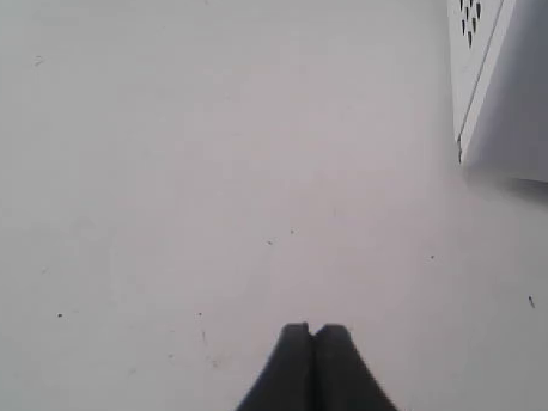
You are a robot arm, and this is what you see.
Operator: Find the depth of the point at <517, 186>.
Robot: About 14.9 inches.
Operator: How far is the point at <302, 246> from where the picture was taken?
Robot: About 12.8 inches.
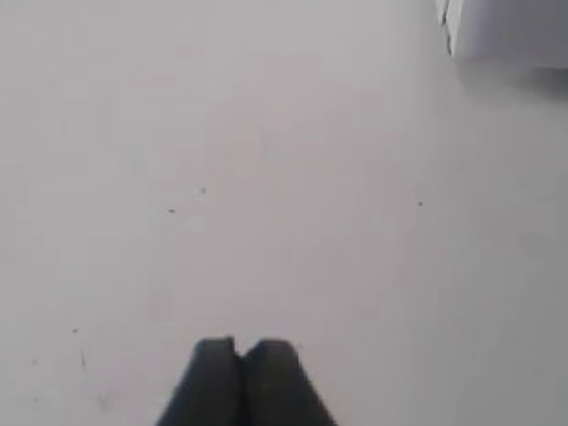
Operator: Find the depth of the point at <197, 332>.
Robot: About 11.2 inches.
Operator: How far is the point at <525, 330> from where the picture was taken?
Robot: About 11.4 inches.
